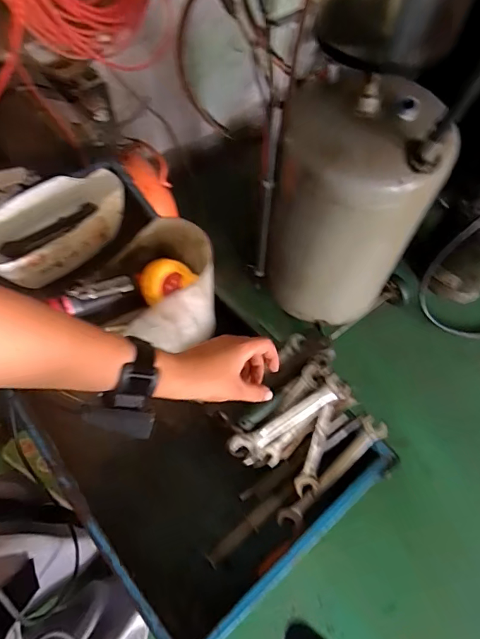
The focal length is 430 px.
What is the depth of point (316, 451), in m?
0.562
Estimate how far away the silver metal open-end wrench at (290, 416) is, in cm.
56.0
